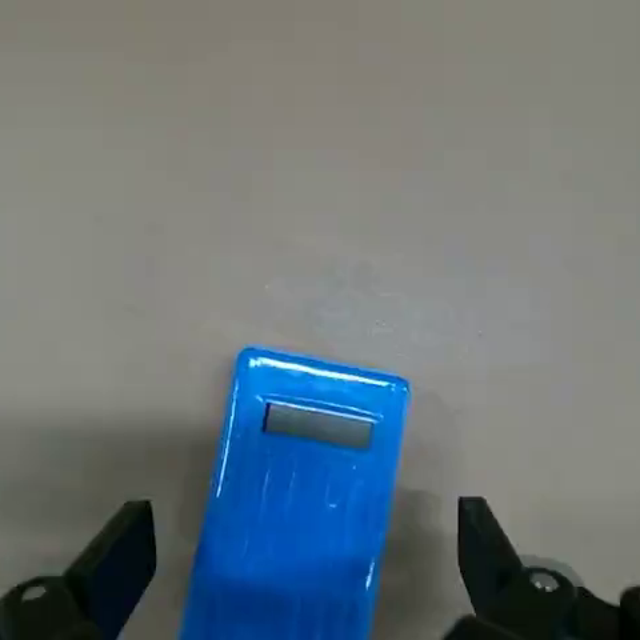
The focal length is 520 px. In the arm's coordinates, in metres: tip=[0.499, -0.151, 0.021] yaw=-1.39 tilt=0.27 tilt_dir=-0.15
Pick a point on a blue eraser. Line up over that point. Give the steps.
Blue eraser: pixel (288, 556)
Going straight down, the gripper lands at: (310, 503)
Gap right in the image ≈ -0.006 m
Gap up in the image ≈ -0.011 m
Image right, in the arm's axes = (cos(yaw), sin(yaw)) = (cos(-1.39), sin(-1.39)) = (0.180, -0.984)
Image up, in the arm's axes = (-sin(yaw), cos(yaw)) = (0.984, 0.180)
Move = gap right × image right + gap up × image up = -0.006 × (0.180, -0.984) + (-0.011) × (0.984, 0.180) = (-0.012, 0.004) m
Goal = tip + move = (0.499, -0.151) + (-0.012, 0.004) = (0.487, -0.147) m
Distance to move = √((-0.012)² + 0.004²) = 0.013 m
Lined up already (within 0.02 m)? 0.013 < 0.02, so yes
